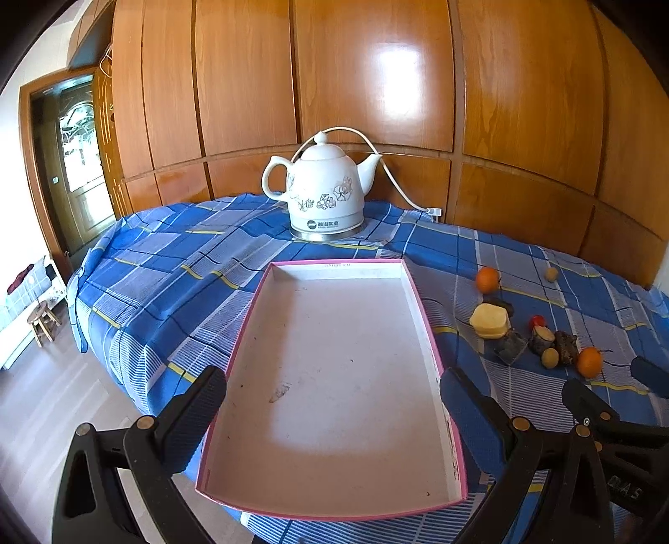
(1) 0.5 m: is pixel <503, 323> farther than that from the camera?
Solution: Nope
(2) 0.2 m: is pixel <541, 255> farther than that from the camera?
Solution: Yep
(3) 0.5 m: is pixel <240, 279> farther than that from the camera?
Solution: Nope
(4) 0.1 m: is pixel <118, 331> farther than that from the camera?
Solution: Yep
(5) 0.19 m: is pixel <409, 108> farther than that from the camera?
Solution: Yep
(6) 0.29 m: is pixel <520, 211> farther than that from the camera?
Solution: Yep
